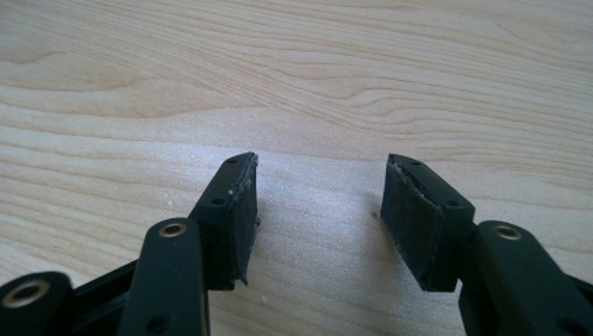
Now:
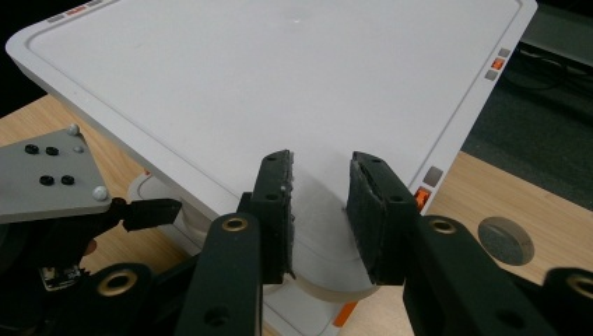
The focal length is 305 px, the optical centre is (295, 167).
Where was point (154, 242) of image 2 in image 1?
out of view
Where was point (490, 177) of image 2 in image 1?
out of view
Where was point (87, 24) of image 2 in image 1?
out of view
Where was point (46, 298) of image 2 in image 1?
out of view
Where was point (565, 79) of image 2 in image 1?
out of view
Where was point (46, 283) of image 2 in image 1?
out of view
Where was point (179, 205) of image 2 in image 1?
out of view
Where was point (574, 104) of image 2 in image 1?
out of view
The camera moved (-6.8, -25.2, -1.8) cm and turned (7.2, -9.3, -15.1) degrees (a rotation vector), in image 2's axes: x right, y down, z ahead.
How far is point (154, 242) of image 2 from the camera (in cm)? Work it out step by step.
In image 1: out of view, so can't triangulate
Estimated depth ≈ 27.7 cm
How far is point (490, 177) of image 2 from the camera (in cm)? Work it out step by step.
In image 1: out of view, so can't triangulate
Estimated depth ≈ 33.0 cm
